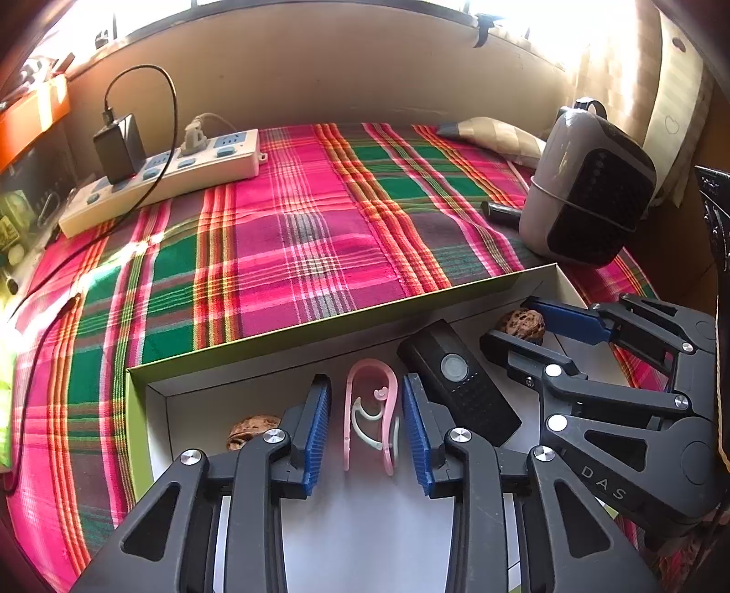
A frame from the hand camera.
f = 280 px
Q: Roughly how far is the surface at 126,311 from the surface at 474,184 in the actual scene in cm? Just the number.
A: 33.1
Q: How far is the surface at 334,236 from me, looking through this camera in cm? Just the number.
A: 18.5
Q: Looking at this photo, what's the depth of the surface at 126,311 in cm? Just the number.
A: 13.8
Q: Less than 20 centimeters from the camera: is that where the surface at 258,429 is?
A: Yes
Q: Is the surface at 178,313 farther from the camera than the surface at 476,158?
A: No
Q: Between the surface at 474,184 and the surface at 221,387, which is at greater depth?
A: surface at 474,184
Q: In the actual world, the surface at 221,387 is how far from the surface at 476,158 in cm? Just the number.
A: 36.9
